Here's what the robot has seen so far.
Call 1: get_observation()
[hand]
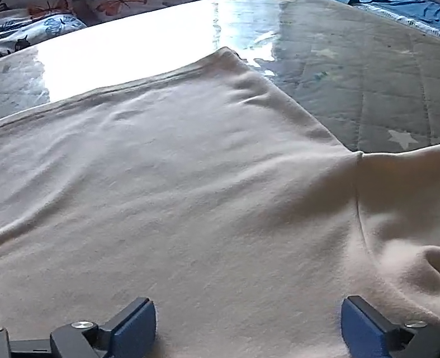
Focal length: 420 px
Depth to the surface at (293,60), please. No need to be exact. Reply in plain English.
Depth: 391 millimetres.
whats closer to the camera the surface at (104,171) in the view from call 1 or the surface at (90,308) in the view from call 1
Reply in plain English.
The surface at (90,308) in the view from call 1 is in front.
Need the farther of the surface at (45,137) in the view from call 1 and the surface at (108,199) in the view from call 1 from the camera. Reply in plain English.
The surface at (45,137) in the view from call 1.
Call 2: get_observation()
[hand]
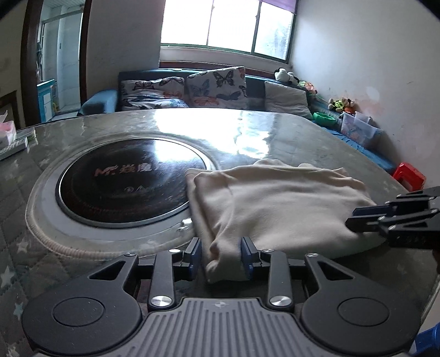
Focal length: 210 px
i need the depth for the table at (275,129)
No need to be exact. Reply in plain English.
Maybe 526 millimetres.
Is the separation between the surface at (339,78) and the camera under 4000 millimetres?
Yes.
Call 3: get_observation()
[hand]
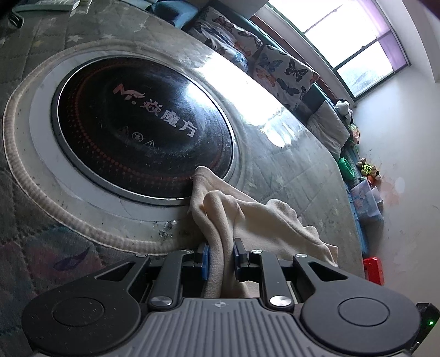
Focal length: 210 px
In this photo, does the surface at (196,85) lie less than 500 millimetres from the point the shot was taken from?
Yes.
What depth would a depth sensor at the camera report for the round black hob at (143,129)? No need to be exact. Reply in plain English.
Maybe 218 millimetres.
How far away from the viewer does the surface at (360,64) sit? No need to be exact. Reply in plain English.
Estimated at 2078 millimetres.
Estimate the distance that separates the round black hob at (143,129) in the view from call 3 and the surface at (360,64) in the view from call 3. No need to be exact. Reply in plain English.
Around 3445 millimetres.
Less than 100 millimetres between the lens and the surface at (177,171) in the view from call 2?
No.
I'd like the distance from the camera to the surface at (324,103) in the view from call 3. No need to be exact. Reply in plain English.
The camera is 1932 millimetres from the surface at (324,103) in the view from call 3.
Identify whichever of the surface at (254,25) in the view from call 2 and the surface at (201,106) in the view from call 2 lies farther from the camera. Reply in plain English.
The surface at (254,25) in the view from call 2 is further away.
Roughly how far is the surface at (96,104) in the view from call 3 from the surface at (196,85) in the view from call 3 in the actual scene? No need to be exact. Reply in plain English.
That's roughly 192 millimetres.
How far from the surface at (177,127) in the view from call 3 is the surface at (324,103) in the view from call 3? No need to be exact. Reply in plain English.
About 2272 millimetres, straight-line.
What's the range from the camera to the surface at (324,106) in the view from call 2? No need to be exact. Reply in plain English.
2186 millimetres, roughly.
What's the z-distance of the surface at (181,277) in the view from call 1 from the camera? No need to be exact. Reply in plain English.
Roughly 188 millimetres from the viewpoint.
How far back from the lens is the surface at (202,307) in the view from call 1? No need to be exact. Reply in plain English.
It's about 174 millimetres away.
